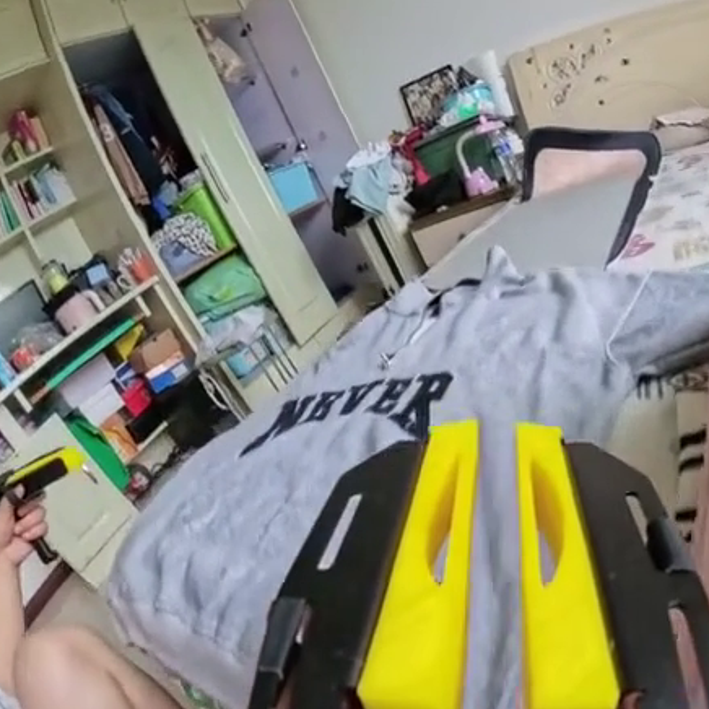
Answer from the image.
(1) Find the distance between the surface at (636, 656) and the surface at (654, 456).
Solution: About 295 mm apart.
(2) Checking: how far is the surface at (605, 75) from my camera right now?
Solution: 1794 mm.
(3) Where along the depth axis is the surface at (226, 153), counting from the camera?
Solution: 2703 mm, roughly.
